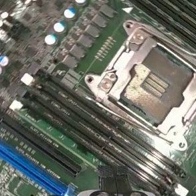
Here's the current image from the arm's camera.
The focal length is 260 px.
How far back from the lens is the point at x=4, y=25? Seen from the camera, the point at x=4, y=25 lies at a depth of 0.210 m.
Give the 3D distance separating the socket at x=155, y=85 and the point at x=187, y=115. The straight-line distance between the socket at x=155, y=85 and the point at x=187, y=115 is 0.037 m.
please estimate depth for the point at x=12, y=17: The depth at the point at x=12, y=17 is 0.215 m.
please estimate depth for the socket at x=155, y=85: By my estimate, the socket at x=155, y=85 is 0.220 m from the camera.
